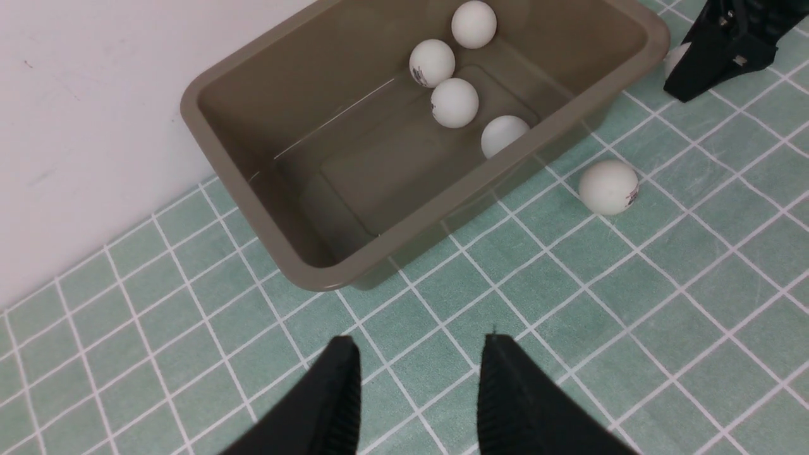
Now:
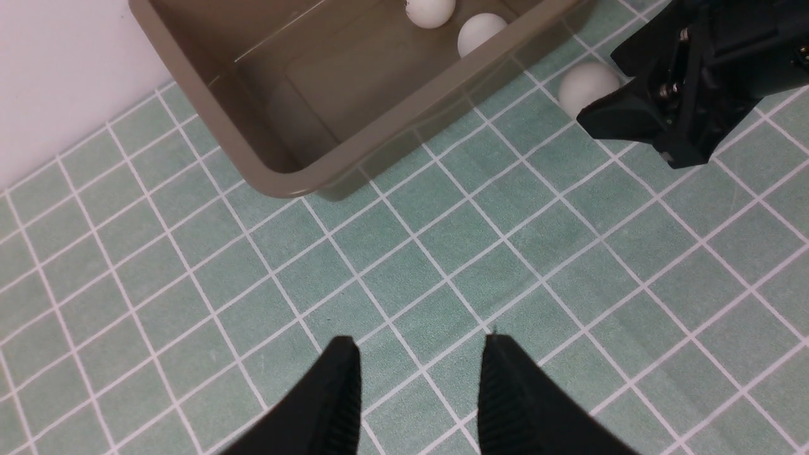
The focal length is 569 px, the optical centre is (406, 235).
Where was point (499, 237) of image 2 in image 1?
[526, 327]
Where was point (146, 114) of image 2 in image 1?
[190, 206]
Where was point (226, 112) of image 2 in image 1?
[267, 210]
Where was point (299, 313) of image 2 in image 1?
hidden
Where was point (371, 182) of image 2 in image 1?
[400, 271]
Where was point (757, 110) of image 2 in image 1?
[775, 204]
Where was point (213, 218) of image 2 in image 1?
[249, 306]
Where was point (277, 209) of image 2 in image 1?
[310, 297]
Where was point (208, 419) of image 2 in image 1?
out of view
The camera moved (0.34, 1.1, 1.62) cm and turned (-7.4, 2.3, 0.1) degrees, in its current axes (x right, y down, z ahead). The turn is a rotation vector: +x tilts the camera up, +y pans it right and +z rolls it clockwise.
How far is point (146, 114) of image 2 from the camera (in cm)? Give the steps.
In image 1: (190, 206)
Lens distortion: small
Corrected for the turn = (190, 206) rotated by (7.4, -2.3, -0.1) degrees = (160, 131)
Disparity in y = 131 − 114 = 17 px
Pixels from centre = 131 − 235 = -104 px
Depth = (focal length × move down − pixels from centre × move ahead) / disparity = (569 × 1.1 − (-104) × 1.62) / 17 = (625.9 − (-168.48)) / 17 = 794.38 / 17 = 46.7 cm
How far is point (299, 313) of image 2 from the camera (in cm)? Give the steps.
In image 1: hidden, so can't triangulate
Depth by eye ≈ 39.0 cm
